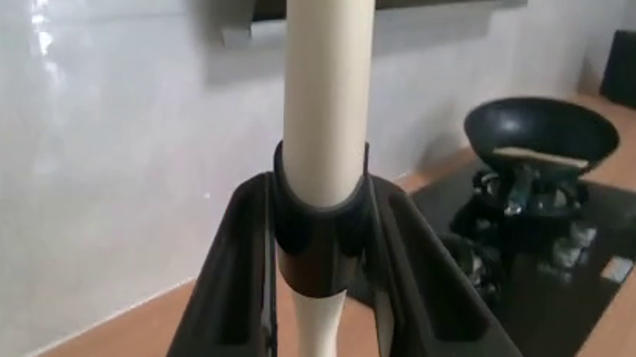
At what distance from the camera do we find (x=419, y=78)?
99.3 centimetres

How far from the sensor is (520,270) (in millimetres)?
769

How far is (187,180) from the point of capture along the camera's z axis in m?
0.77

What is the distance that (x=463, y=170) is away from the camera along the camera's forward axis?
3.650 feet

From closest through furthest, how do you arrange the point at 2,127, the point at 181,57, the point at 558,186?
1. the point at 2,127
2. the point at 181,57
3. the point at 558,186

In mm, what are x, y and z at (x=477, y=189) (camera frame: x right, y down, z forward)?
(288, 20, 919)

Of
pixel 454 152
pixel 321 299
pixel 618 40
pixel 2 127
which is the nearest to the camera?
pixel 321 299

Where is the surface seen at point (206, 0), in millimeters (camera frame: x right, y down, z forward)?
(-157, -249, 704)

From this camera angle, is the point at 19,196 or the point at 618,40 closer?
the point at 19,196

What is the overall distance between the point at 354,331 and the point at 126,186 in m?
0.38

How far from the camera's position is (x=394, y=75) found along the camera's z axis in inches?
36.00

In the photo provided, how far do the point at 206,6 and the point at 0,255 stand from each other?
0.43m

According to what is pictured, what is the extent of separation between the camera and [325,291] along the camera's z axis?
122 mm

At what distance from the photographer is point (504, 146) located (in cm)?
104.2

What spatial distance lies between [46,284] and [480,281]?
60.1 centimetres

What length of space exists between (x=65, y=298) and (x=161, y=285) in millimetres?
159

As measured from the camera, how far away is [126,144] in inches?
26.20

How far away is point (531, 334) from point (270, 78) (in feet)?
1.80

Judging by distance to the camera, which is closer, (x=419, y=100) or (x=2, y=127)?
(x=2, y=127)

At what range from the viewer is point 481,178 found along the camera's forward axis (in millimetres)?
920

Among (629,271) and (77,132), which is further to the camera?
(629,271)

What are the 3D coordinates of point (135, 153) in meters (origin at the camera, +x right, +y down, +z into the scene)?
(-0.254, -0.035, 0.680)

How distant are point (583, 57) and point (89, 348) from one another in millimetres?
1670
